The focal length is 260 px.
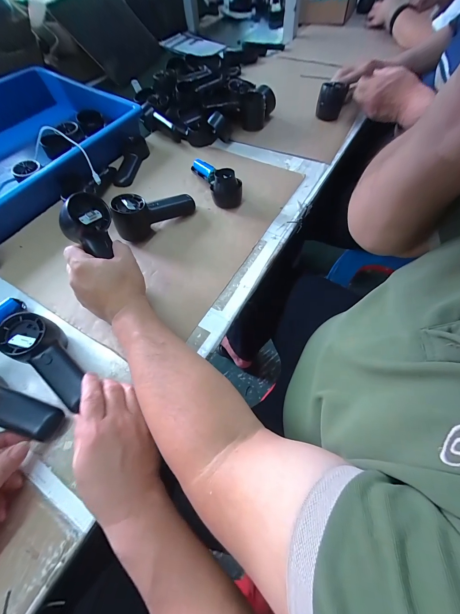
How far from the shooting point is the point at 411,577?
4.62 inches

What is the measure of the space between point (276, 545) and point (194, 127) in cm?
74.4

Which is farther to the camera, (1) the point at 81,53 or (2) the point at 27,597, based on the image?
(1) the point at 81,53

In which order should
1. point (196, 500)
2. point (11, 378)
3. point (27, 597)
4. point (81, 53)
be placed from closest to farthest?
1. point (196, 500)
2. point (27, 597)
3. point (11, 378)
4. point (81, 53)

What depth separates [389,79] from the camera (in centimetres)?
53.9

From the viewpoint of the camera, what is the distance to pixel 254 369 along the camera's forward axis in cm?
108.1

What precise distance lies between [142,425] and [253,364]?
0.83m

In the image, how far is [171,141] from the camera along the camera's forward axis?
630 mm

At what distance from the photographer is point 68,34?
2.612 ft

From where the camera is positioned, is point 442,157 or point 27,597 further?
point 27,597

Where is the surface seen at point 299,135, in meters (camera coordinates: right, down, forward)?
(0.186, -0.460, 0.685)

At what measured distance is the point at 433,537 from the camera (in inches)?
4.88

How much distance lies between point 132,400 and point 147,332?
79 millimetres

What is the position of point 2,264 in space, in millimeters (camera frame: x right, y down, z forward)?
(-406, -75, 456)

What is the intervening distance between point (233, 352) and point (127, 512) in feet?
2.54

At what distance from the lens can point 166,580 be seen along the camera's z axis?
0.22 m

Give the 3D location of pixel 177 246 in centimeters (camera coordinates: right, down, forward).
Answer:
(-9.4, -10.9, 46.3)

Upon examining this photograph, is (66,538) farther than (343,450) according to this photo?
Yes

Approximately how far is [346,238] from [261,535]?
2.744 ft

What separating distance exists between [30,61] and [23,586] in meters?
1.24

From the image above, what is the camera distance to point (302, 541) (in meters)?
0.15

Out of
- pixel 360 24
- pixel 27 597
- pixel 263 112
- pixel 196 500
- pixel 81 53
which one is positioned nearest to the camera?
pixel 196 500

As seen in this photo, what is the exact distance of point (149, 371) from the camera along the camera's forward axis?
0.28m
